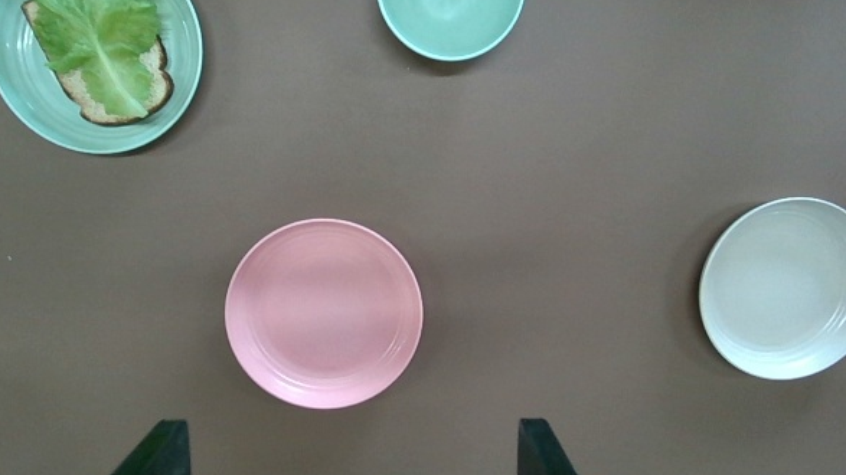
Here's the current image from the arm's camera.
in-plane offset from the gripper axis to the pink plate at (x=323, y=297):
Left 6.1 centimetres, down 5.5 centimetres.
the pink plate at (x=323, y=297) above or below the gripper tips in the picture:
Above.
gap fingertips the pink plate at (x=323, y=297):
42.5 centimetres.
